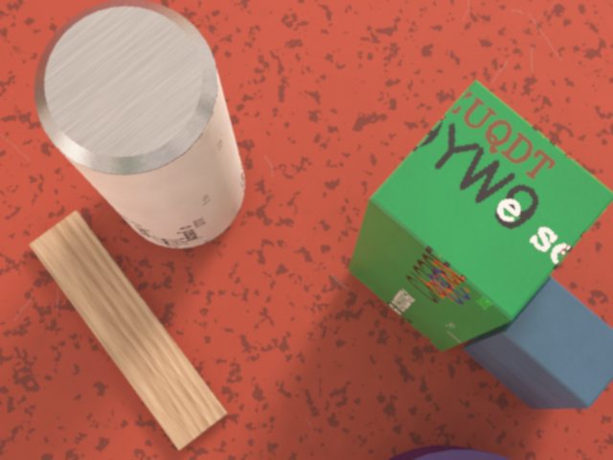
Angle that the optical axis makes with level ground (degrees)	79°
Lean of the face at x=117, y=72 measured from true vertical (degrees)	90°
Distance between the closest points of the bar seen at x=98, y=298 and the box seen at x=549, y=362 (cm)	9.9 centimeters
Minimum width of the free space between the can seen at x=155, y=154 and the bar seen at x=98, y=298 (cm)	1.4 centimeters
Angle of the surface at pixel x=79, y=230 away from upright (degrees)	90°
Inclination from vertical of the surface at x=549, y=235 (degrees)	90°
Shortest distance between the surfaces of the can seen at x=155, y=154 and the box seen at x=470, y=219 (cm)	5.1 centimeters
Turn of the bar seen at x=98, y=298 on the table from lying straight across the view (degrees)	52°
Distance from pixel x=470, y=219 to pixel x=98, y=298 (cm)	18.5 centimeters
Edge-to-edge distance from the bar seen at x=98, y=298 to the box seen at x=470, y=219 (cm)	7.4 centimeters
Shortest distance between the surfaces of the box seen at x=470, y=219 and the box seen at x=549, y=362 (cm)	0.5 centimeters
